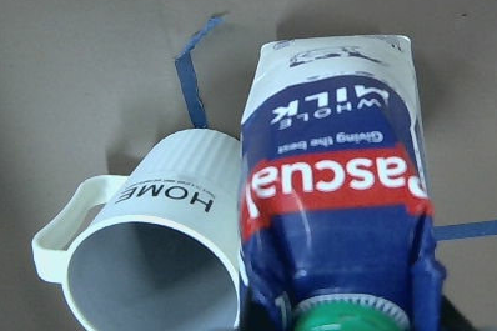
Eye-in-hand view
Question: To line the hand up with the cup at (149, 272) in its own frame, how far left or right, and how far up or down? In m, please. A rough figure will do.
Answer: Left by 0.09 meters, then down by 0.06 meters

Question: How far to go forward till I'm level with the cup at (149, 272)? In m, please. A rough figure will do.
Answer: About 0.15 meters

